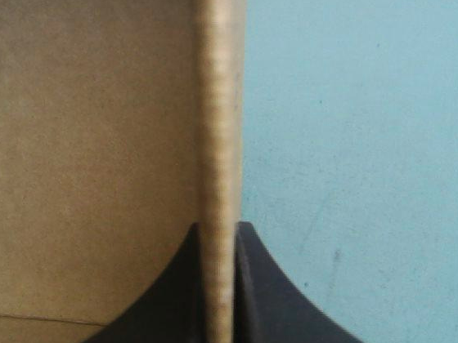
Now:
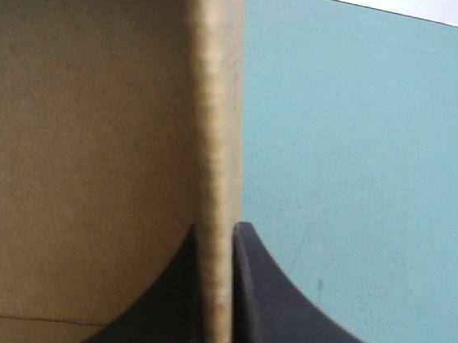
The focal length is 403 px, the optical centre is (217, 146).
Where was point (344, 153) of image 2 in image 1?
[379, 112]
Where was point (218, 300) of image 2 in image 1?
moved
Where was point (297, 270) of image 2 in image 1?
[312, 239]
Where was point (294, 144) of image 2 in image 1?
[320, 101]
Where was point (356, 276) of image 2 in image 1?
[379, 249]
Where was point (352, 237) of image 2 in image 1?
[378, 206]
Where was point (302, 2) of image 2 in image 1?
out of view
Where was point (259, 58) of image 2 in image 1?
[288, 1]
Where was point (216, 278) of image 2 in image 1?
moved
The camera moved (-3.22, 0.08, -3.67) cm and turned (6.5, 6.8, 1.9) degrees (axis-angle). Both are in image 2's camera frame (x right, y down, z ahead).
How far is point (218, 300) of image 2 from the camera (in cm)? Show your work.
Match in image 1: it moved, so can't triangulate
Depth ~ 8.9 cm
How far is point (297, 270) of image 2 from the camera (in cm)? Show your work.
Match in image 1: (312, 239)
Lens distortion: small
Corrected for the turn = (312, 239) rotated by (-6.5, -6.8, -1.9) degrees = (269, 284)
Parallax in x = 269 - 297 = -28 px
Pixels from centre = 269 - 217 = 52 px
Depth = (focal length * move right - pixels from centre * move ahead) / parallax = (403 * (-3.22) - 52 * (-3.67)) / (-28) = (-1297.66 - (-190.84)) / (-28) = -1106.82 / (-28) = 39.5 cm
